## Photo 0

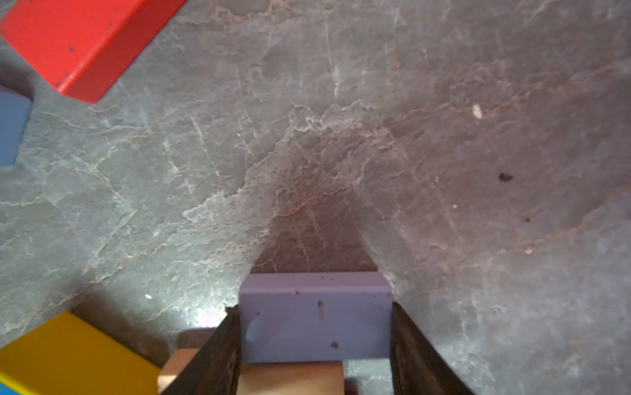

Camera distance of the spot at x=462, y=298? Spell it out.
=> ten centimetres
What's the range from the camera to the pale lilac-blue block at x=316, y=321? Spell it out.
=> nine centimetres
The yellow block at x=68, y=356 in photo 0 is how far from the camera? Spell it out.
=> eight centimetres
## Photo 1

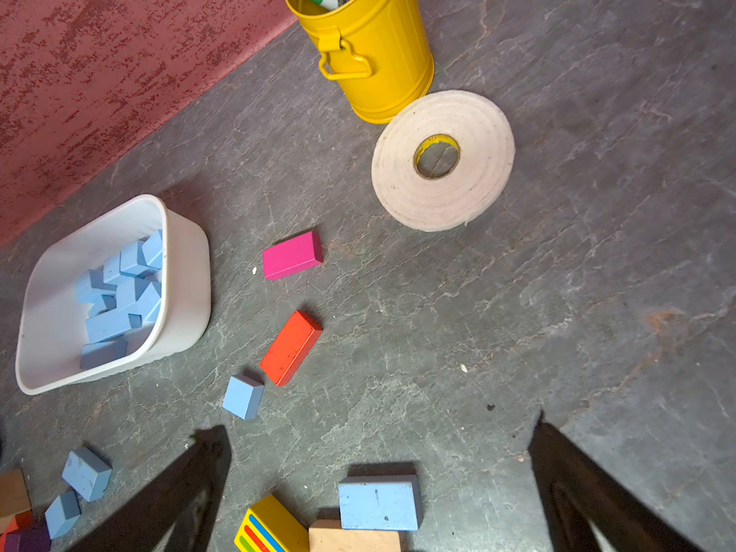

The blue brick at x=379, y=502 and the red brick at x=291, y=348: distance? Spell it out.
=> thirteen centimetres
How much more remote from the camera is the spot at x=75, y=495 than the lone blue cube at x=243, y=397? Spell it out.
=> eight centimetres
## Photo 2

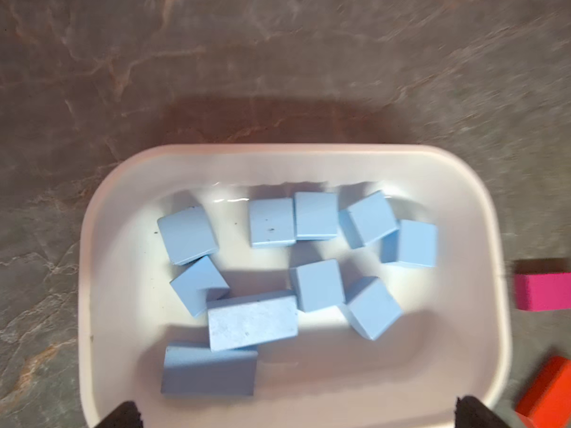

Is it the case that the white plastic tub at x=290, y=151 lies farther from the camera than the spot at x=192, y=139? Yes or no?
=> no
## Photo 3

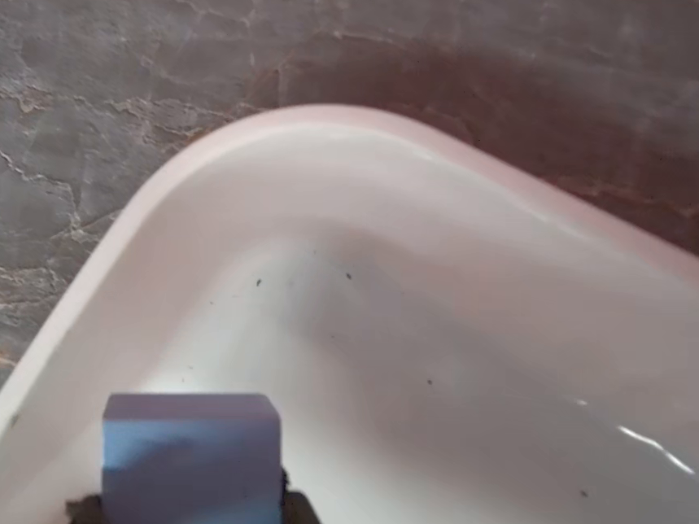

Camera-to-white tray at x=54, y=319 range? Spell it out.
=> ten centimetres
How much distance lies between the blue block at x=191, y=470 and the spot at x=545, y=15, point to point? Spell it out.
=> eighteen centimetres
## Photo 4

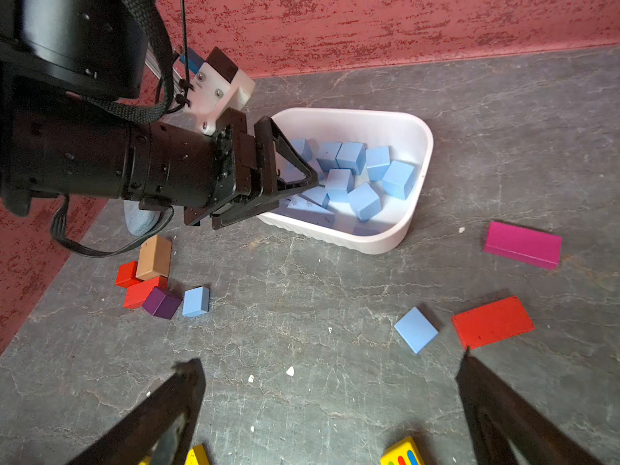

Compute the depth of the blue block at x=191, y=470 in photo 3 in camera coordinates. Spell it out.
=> nine centimetres
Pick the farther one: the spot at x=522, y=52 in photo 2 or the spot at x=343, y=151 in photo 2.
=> the spot at x=522, y=52 in photo 2
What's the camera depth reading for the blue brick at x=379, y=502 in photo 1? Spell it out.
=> twenty-three centimetres
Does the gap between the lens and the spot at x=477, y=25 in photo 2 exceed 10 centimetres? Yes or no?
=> yes
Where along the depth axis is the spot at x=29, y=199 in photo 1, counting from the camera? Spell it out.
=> fifty-five centimetres
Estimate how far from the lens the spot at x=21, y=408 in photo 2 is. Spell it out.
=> twenty-one centimetres
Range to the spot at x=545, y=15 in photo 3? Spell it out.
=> twenty-one centimetres
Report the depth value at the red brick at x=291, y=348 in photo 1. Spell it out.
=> twenty-eight centimetres
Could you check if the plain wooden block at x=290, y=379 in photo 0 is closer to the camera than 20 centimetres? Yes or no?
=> yes
